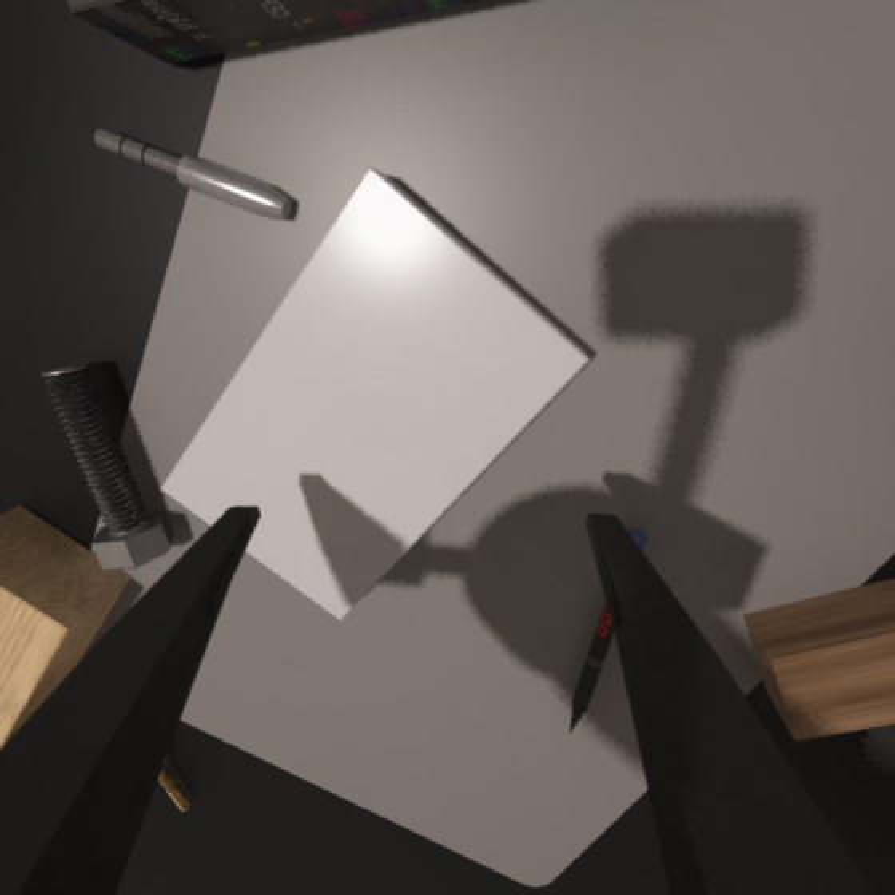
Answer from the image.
Relative to the gripper, the bolt at pixel (x=107, y=475) is on the left.
Taken left-right from the claw, the pen at pixel (x=596, y=652) is located 6.8cm right.
Moving straight along its axis, the tool tip reaches the level of the box at pixel (x=373, y=398) after 3.5cm.
The camera is separated from the bolt at pixel (x=175, y=788) by 27.7cm.
When pixel (x=352, y=342) and the plug at pixel (x=200, y=176) are compared by distance to the fingertips, the closer is pixel (x=352, y=342).
Projected onto the approach axis, the distance from the fingertips to the bolt at pixel (x=107, y=475) comes to 3.8cm.
The lateral shift required before the jaws line up with the box at pixel (x=373, y=398) is 1.8cm left.
